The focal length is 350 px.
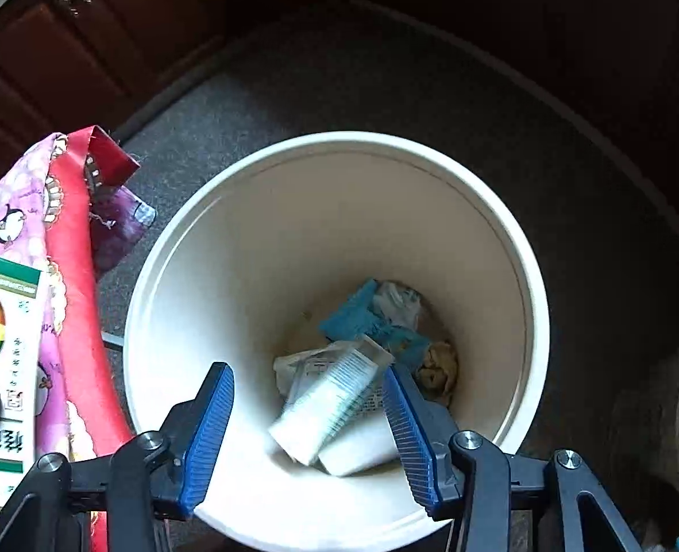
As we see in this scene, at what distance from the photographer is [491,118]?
29.53 inches

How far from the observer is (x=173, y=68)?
0.997 metres

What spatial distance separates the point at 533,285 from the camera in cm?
17.4

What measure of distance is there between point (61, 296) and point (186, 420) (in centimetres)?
15.7

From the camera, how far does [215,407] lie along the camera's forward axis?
0.320ft

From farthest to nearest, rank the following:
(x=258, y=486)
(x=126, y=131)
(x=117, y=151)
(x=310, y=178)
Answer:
(x=126, y=131), (x=117, y=151), (x=310, y=178), (x=258, y=486)

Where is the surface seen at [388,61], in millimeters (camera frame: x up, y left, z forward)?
(633, -160, 907)

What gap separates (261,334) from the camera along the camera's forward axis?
0.385 meters

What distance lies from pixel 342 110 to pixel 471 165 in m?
0.377

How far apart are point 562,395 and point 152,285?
0.631 metres

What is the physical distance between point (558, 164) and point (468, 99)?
0.282m

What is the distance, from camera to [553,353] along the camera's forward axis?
53.9 centimetres

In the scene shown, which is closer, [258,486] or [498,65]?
[258,486]

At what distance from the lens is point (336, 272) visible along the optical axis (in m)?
0.396

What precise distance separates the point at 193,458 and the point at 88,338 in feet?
0.487

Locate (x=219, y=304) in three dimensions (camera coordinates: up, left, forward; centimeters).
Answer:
(-2.6, 10.9, 31.1)

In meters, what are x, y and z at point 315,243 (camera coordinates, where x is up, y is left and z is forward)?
(0.031, 0.024, 0.347)

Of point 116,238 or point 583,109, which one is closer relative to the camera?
point 116,238

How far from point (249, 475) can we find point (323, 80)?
3.353 feet

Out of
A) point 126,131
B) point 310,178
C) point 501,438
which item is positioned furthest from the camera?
point 126,131

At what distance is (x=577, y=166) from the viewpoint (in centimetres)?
65.1

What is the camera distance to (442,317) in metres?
0.385
